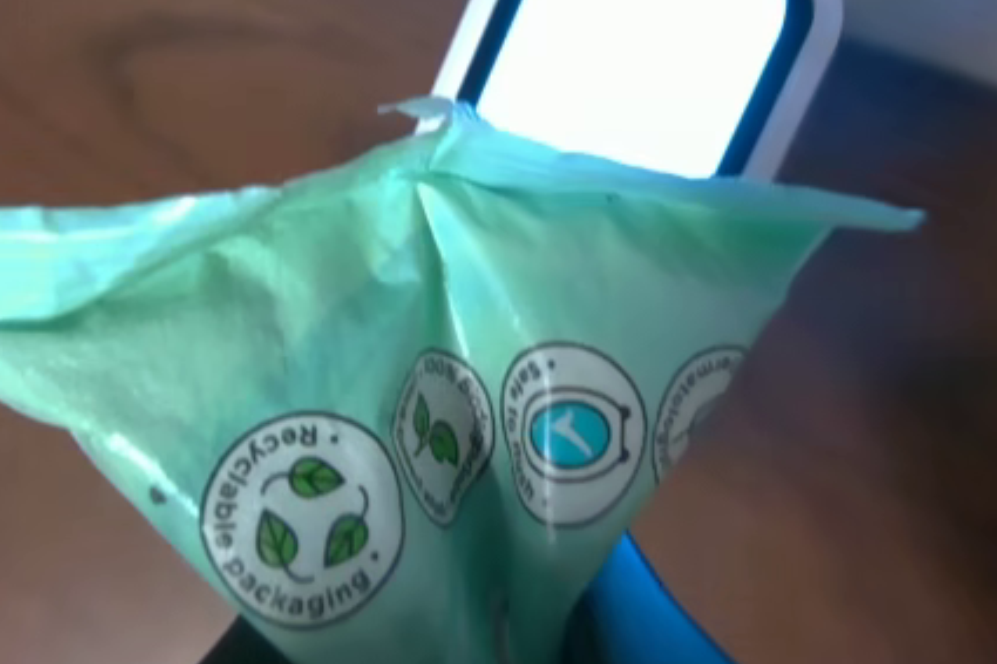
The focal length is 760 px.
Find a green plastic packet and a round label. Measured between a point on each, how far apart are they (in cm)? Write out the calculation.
Green plastic packet: at (383, 362), depth ≈ 6.1 cm
Round label: at (301, 515), depth ≈ 5.7 cm
Offset across the image ≈ 1.2 cm
Depth offset = 6.1 - 5.7 = 0.4 cm
Total distance = √(offset across the image² + depth offset²) = √(1.2² + 0.4²) = 1.3 cm
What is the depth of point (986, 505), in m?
0.231
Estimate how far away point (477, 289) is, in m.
0.064
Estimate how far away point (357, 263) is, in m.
0.064
